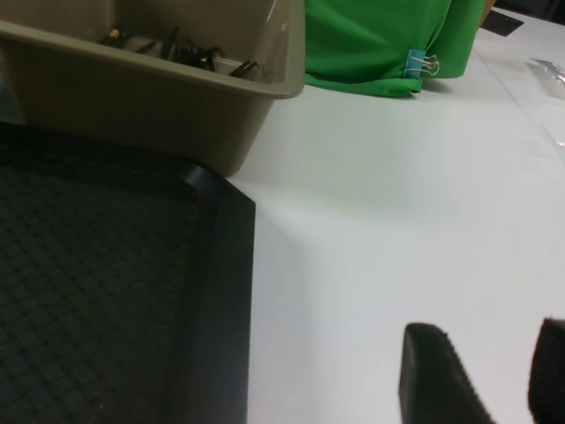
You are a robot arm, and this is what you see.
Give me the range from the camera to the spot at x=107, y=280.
Estimated at 0.281 m.
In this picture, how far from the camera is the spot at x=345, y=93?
About 0.541 m from the camera.
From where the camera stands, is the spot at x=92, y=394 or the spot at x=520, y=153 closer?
The nearer one is the spot at x=92, y=394.
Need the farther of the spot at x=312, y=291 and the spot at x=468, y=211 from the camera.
I think the spot at x=468, y=211.
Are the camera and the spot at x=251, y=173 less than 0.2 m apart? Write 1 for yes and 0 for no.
0
